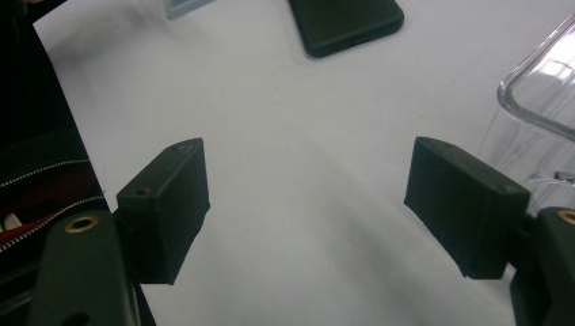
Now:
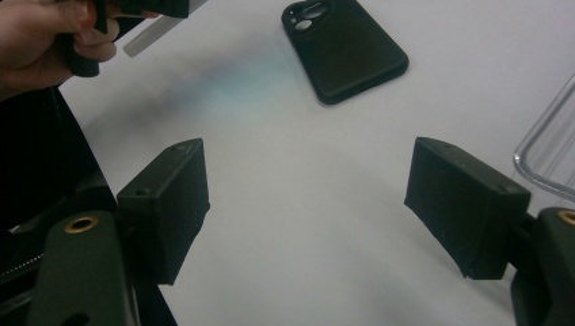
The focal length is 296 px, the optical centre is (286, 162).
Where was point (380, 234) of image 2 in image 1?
[353, 190]
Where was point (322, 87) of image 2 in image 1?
[309, 36]
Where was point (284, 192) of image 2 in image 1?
[257, 142]
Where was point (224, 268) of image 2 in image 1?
hidden
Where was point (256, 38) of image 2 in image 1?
out of view
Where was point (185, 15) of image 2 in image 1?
out of view
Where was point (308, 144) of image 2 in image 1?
[289, 96]
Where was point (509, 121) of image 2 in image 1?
[501, 85]
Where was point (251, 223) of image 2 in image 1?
[219, 172]
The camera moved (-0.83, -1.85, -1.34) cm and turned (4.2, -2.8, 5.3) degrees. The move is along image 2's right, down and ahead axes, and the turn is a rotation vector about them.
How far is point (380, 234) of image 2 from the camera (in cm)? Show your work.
Same point in image 1: (353, 190)
Lens distortion: small
Corrected for the turn = (353, 190) rotated by (-4.2, 2.8, -5.3) degrees = (372, 205)
Shift in y = 205 - 234 = -29 px
Pixels from centre = 205 - 162 = 43 px
Depth = (focal length · move down - pixels from centre · move ahead) / shift = (296 · (-1.85) - 43 · (-1.34)) / (-29) = (-547.6 - (-57.62)) / (-29) = -489.98 / (-29) = 16.9 cm
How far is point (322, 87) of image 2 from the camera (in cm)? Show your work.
Same point in image 1: (309, 36)
Lens distortion: small
Corrected for the turn = (309, 36) rotated by (-4.2, 2.8, -5.3) degrees = (312, 58)
Shift in y = 58 - 87 = -29 px
Pixels from centre = 58 - 162 = -104 px
Depth = (focal length · move down - pixels from centre · move ahead) / shift = (296 · (-1.85) - (-104) · (-1.34)) / (-29) = (-547.6 - 139.36) / (-29) = -686.96 / (-29) = 23.7 cm
